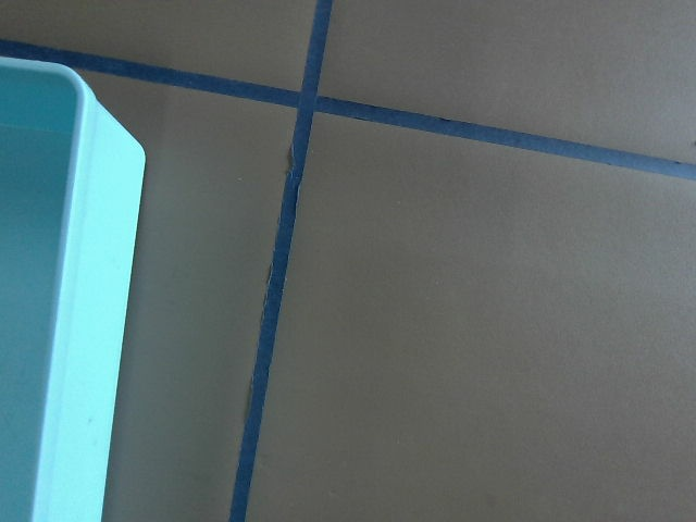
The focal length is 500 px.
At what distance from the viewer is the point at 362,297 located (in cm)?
32.1

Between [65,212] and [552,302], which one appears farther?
[552,302]

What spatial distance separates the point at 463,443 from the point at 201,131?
260mm

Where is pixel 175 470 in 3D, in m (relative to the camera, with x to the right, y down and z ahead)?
(-0.109, 0.133, 0.316)

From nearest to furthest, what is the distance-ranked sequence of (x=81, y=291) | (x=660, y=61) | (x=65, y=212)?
1. (x=65, y=212)
2. (x=81, y=291)
3. (x=660, y=61)

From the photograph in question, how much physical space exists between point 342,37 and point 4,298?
26.4 centimetres

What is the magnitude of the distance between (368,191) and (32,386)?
0.240m

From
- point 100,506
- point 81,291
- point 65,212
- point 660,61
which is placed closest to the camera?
point 65,212

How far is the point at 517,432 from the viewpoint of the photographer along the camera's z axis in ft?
1.074

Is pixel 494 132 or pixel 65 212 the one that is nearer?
pixel 65 212

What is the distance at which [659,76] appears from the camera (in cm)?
33.1

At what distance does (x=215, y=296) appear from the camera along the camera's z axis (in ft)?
1.037

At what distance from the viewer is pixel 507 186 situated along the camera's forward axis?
0.326 m

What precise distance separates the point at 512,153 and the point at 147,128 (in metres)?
0.232

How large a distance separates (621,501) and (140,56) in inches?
16.66

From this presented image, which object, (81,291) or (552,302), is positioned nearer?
(81,291)

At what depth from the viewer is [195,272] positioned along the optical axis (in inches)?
12.41

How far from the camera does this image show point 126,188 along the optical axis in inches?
11.01

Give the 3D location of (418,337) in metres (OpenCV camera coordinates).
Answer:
(0.044, 0.050, 0.324)

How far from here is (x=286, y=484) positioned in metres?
0.320

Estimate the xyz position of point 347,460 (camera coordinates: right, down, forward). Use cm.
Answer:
(-0.1, 12.9, 32.2)

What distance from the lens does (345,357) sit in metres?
0.321

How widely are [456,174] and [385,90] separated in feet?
0.230
